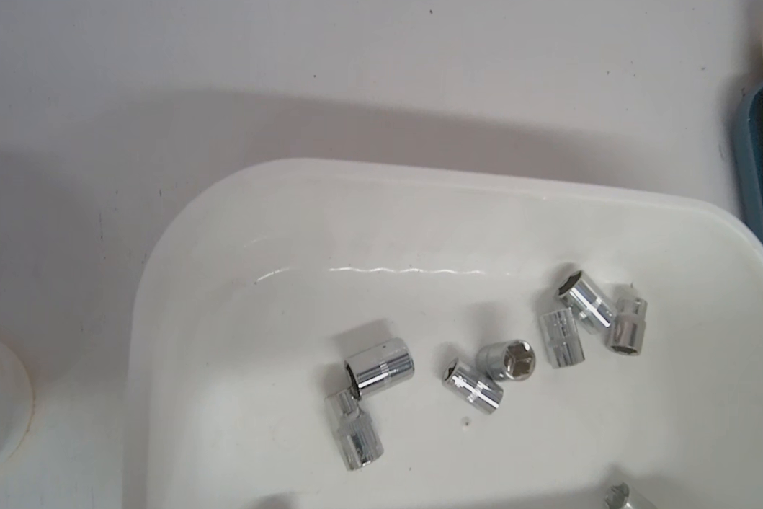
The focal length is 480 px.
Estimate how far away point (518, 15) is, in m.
0.275
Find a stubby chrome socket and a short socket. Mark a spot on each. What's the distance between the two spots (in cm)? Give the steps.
Stubby chrome socket: at (382, 366), depth ≈ 20.8 cm
Short socket: at (580, 294), depth ≈ 23.8 cm
Difference in the image plane ≈ 10.1 cm
Depth difference = 23.8 − 20.8 = 3.0 cm
Total distance = √(difference in the image plane² + depth difference²) = √(10.1² + 3.0²) = 10.5 cm
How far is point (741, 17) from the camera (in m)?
0.323
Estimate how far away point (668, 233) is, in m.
0.212
